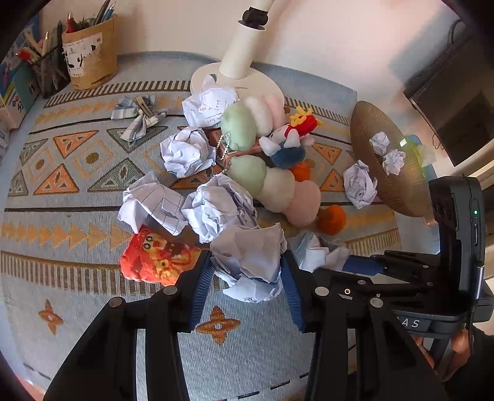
Planning a pinch grasp: is the plush toy at (280, 194) narrower than the 7 cm finger gap? (yes/no) Yes
